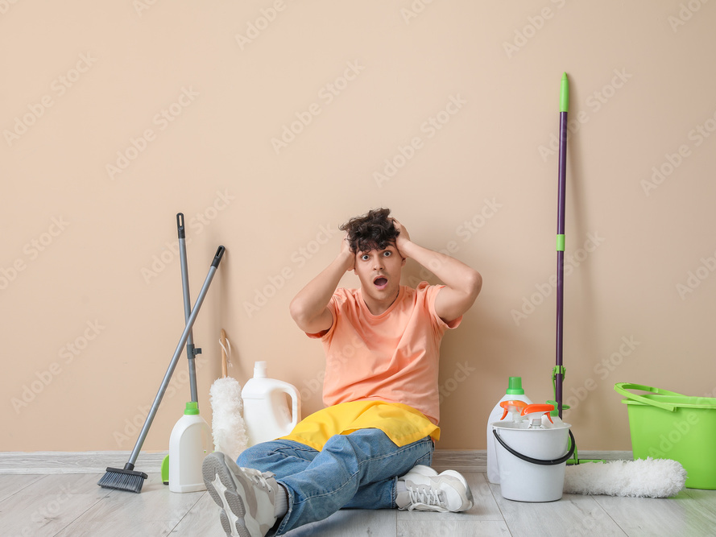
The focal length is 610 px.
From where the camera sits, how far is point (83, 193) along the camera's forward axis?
2.07 m

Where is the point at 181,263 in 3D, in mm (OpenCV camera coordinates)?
(-573, -16, 1988)

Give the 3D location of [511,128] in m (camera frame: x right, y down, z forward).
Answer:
(0.50, -0.46, 1.98)

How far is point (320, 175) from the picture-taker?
202cm

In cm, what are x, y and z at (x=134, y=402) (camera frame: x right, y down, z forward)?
(-74, 45, 204)

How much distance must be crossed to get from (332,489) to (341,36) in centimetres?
143

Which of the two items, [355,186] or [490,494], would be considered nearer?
[490,494]

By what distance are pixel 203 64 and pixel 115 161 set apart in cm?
44

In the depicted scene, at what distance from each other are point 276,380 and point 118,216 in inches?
30.5

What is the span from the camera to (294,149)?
2.03 metres

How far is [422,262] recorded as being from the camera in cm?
178

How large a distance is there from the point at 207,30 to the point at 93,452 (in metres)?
1.45

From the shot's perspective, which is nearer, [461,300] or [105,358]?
[461,300]

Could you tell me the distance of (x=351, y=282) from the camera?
2.01 metres

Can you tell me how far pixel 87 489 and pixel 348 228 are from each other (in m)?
1.08

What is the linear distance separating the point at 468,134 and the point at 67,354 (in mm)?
1523

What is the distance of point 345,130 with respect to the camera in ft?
6.63

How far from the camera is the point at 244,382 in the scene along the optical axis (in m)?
2.02

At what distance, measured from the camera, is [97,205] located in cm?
207

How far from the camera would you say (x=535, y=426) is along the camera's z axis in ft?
5.09

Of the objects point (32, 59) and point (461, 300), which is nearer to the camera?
point (461, 300)
